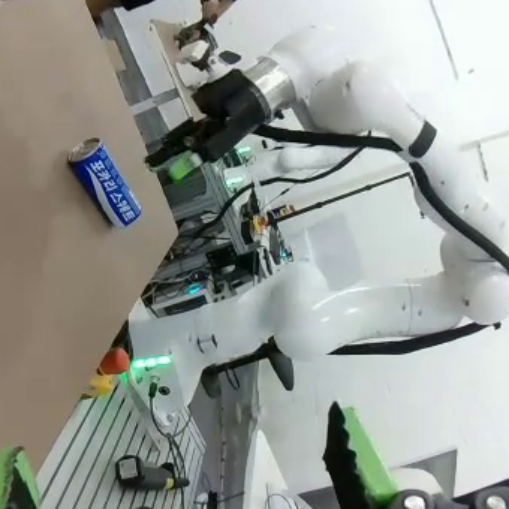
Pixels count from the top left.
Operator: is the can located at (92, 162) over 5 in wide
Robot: no
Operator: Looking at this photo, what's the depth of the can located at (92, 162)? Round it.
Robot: 28 in
